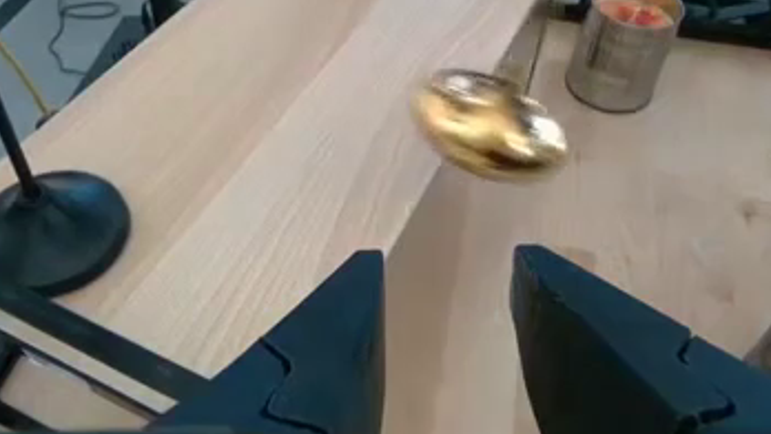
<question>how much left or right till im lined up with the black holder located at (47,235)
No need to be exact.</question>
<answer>Just about 155 mm left.</answer>
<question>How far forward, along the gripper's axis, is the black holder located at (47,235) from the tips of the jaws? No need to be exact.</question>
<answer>Close to 186 mm.</answer>
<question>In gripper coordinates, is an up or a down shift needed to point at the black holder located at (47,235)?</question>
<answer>You'd move down.</answer>
